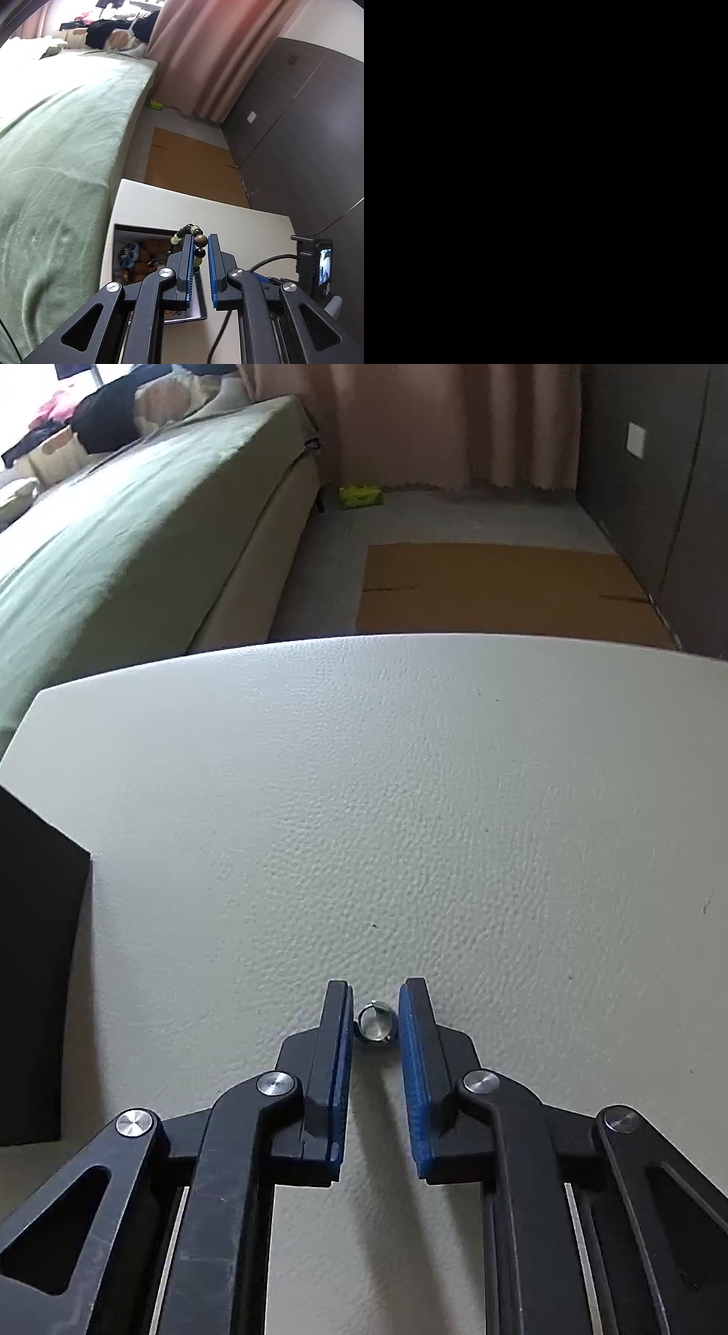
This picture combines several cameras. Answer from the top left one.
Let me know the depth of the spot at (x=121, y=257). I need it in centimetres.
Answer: About 19.0 centimetres.
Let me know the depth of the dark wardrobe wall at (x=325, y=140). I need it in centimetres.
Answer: About 59.2 centimetres.
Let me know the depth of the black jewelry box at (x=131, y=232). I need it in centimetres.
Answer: About 19.4 centimetres.
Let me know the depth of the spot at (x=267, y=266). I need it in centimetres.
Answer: About 28.0 centimetres.
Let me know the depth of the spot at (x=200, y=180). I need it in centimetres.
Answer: About 103.8 centimetres.
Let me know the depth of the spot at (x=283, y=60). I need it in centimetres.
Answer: About 89.8 centimetres.
